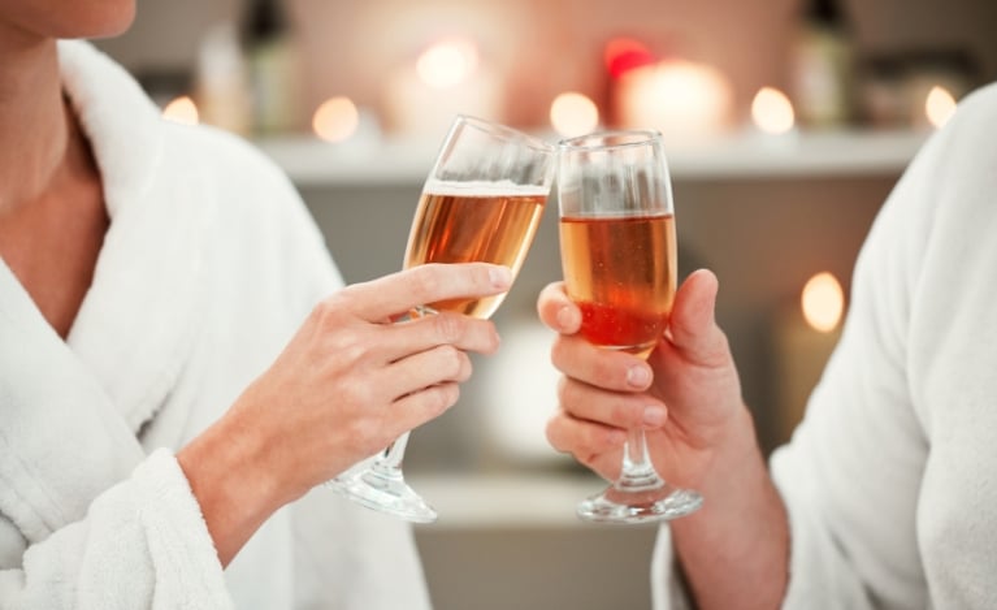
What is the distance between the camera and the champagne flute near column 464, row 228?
Somewhere near 30.2in.

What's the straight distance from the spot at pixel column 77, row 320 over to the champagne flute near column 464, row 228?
8.7in or so.

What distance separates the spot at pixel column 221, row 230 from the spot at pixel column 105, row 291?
About 3.6in, straight-line.

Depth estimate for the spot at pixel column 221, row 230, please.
I'd say 36.2in.

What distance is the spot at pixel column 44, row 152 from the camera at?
34.6in or so.

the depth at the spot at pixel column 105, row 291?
Around 33.4in.

